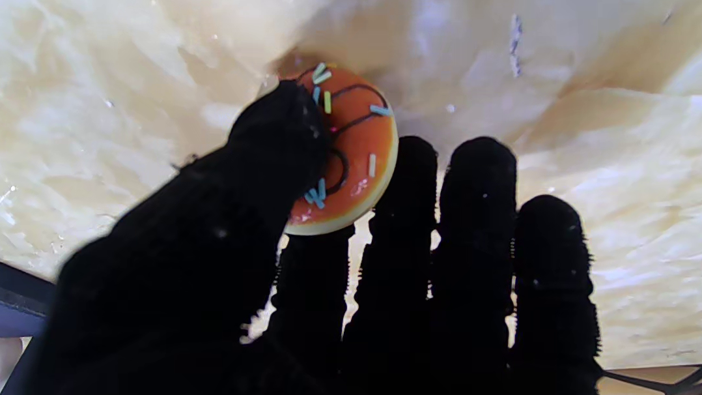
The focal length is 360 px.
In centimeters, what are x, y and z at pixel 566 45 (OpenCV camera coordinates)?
(6.2, -4.3, 10.1)

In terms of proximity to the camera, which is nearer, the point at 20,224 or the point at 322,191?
the point at 322,191

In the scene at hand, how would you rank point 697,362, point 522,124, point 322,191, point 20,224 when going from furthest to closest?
point 697,362 > point 20,224 > point 522,124 > point 322,191

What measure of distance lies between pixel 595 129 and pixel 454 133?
0.049 metres

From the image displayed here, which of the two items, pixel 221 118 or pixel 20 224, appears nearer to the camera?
pixel 221 118

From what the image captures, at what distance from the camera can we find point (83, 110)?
5.32 inches

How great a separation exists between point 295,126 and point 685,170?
6.09 inches

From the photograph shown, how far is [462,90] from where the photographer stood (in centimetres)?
11.6

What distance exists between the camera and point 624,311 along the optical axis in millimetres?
255

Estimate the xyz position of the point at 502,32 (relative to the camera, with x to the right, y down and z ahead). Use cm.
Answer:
(4.2, -4.6, 10.0)

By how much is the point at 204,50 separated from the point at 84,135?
7.3 cm

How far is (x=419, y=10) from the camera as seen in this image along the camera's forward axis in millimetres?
97

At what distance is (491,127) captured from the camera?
12.6cm

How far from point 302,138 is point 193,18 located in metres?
0.054

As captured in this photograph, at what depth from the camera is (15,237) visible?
222 millimetres

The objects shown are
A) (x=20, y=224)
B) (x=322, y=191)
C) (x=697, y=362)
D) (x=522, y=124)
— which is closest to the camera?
(x=322, y=191)

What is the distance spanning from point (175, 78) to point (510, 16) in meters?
0.104

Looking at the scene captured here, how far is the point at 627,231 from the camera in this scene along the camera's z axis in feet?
0.563

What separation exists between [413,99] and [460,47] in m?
0.022

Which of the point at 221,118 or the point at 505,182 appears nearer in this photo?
the point at 505,182

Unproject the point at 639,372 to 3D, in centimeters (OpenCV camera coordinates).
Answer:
(33.0, 19.9, 37.8)

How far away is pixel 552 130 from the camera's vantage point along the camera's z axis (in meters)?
0.125

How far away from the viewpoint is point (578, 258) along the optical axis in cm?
10.2
